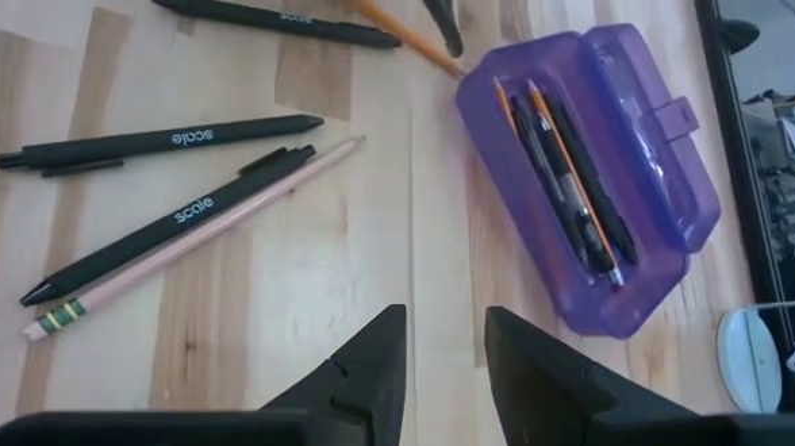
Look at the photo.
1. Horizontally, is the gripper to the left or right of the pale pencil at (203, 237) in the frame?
right
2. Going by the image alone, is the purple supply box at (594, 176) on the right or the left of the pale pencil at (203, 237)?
right
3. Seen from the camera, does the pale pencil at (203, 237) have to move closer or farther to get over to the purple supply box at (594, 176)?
farther
